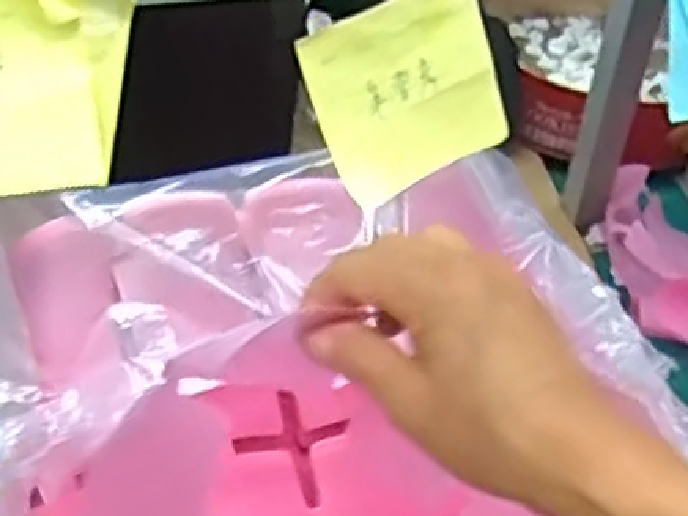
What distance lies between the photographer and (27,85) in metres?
0.370

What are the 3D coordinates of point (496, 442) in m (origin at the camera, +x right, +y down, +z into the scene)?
(0.051, 0.062, 0.345)

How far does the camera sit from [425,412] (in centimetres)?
36.0

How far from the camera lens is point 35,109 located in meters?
0.373

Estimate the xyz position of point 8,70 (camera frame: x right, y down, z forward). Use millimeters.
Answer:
(-118, -66, 366)

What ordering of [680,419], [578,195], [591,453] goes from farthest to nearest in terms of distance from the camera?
[578,195] → [680,419] → [591,453]

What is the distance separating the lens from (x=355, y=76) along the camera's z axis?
401mm

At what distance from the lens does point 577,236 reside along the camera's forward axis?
914mm

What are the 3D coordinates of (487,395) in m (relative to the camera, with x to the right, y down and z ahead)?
(0.048, 0.046, 0.346)

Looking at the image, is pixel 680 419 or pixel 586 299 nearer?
pixel 680 419

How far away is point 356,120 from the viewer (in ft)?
1.339

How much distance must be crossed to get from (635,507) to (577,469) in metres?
0.021

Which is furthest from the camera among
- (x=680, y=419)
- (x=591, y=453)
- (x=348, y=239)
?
(x=348, y=239)

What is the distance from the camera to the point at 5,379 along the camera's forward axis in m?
0.531

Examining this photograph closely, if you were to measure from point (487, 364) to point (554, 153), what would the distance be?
2.131ft

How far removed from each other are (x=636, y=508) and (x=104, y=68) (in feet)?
0.774

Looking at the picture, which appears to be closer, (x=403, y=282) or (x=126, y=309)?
(x=403, y=282)

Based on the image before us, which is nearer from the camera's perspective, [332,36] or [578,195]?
[332,36]

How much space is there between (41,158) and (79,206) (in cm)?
30.5

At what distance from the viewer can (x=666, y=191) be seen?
98.3cm

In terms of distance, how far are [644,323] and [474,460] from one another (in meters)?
0.493

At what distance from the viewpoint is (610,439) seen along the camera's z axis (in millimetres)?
346

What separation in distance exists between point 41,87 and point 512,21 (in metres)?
0.852
